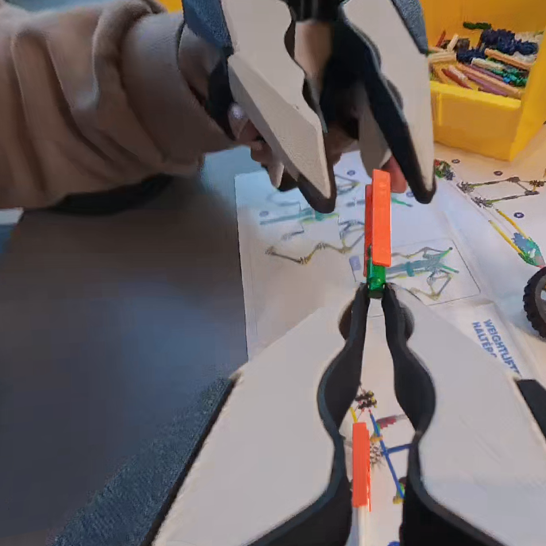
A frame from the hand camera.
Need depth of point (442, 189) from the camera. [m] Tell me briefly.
0.336 m.
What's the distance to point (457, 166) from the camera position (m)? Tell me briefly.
Close to 0.355 m.
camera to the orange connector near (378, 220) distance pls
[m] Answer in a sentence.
It's about 0.145 m away.
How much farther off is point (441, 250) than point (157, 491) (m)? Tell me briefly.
About 0.213 m further away.
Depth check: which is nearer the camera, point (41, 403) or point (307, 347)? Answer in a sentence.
Point (307, 347) is closest.
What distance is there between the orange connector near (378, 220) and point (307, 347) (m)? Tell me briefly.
About 0.059 m apart.
